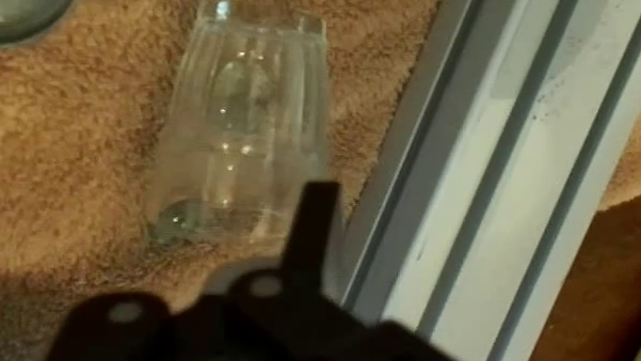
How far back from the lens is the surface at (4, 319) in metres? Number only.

0.242

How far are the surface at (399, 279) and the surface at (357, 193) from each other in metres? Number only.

0.038

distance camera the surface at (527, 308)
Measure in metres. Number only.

0.290

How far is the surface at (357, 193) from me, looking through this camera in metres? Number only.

0.282

